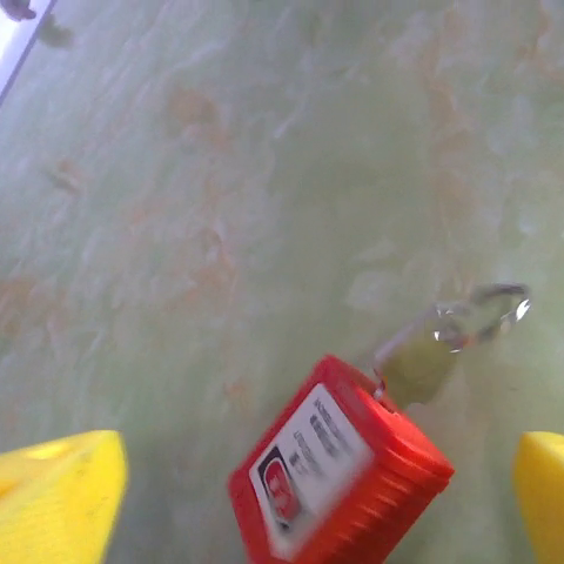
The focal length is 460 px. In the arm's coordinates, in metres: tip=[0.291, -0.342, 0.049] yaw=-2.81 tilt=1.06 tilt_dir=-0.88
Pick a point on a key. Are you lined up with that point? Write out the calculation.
Key: at (460, 329)
Where the gripper would land if lowered vertically: (342, 432)
Error right in the picture ≈ 0.022 m
Error up in the picture ≈ 0.028 m
Picture right, in the arm's axes = (cos(yaw), sin(yaw)) = (cos(-2.81), sin(-2.81)) = (-0.946, -0.326)
Picture up, in the arm's axes = (-sin(yaw), cos(yaw)) = (0.326, -0.946)
Move = error right * picture right + error up * picture up = 0.022 * (-0.946, -0.326) + 0.028 * (0.326, -0.946) = (-0.012, -0.034) m
Target = tip + move = (0.291, -0.342) + (-0.012, -0.034) = (0.279, -0.376) m
Length of the move = sqrt((-0.012)^2 + (-0.034)^2) = 0.036 m
Lined up (within 0.02 m)? 0.036 >= 0.02, so no
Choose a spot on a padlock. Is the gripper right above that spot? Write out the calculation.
Padlock: at (335, 477)
Where the gripper would land if lowered vertically: (342, 432)
Error right in the picture ≈ -0.002 m
Error up in the picture ≈ -0.009 m
Picture right, in the arm's axes = (cos(yaw), sin(yaw)) = (cos(-2.81), sin(-2.81)) = (-0.946, -0.326)
Picture up, in the arm's axes = (-sin(yaw), cos(yaw)) = (0.326, -0.946)
Move = error right * picture right + error up * picture up = -0.002 * (-0.946, -0.326) + (-0.009) * (0.326, -0.946) = (-0.001, 0.009) m
Target = tip + move = (0.291, -0.342) + (-0.001, 0.009) = (0.290, -0.333) m
Length of the move = sqrt((-0.001)^2 + 0.009^2) = 0.009 m
Lined up (within 0.02 m)? 0.009 < 0.02, so yes
